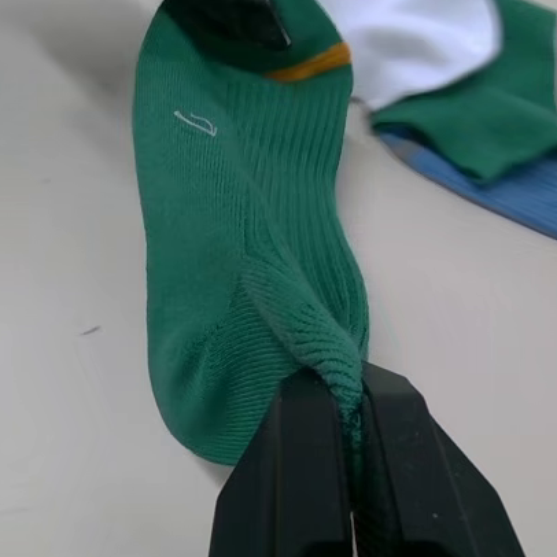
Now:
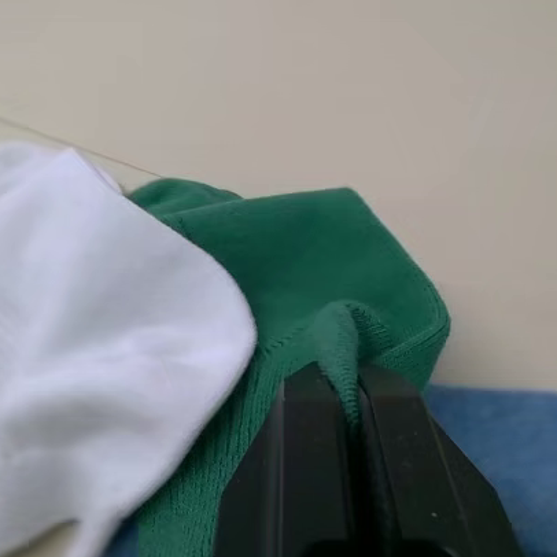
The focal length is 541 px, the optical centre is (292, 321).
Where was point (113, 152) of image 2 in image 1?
out of view
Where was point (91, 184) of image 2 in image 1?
out of view
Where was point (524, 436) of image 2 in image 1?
out of view
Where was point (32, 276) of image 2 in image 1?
out of view
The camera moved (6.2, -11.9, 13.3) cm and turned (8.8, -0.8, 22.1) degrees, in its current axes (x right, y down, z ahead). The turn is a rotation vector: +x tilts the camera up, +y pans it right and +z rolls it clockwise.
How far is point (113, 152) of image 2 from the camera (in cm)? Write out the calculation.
Same point in image 1: out of view, so can't triangulate
Estimated depth: about 24.8 cm
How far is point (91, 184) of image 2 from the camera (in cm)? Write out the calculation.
Same point in image 1: out of view, so can't triangulate
Estimated depth: about 14.4 cm
